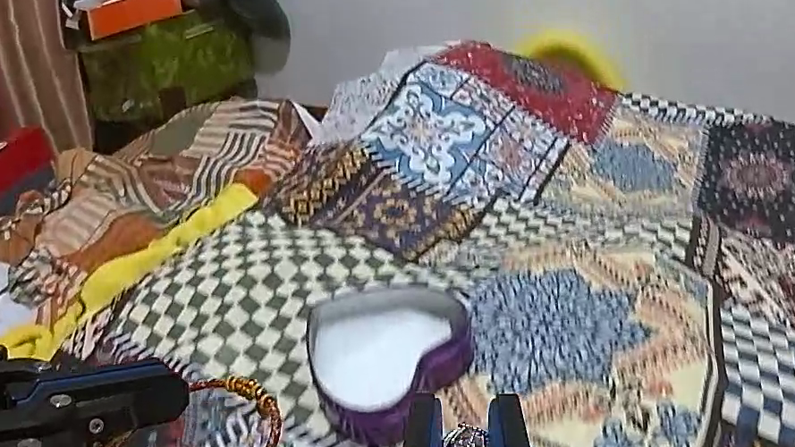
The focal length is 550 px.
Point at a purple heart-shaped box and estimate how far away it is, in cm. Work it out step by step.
Position in the image: (384, 345)
Edges: (312, 378), (472, 353)
Apparent span = sqrt((472 - 312)^2 + (378 - 353)^2) = 162 px
Actual span: about 9.5 cm
Distance from the camera = focal length * actual span / apparent span = 550 * 9.5 / 162 = 32.3 cm
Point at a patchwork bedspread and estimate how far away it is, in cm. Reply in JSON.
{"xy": [713, 316], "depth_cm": 36.8}
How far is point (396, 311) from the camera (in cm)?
34.4
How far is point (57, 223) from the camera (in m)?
0.764
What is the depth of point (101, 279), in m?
0.484
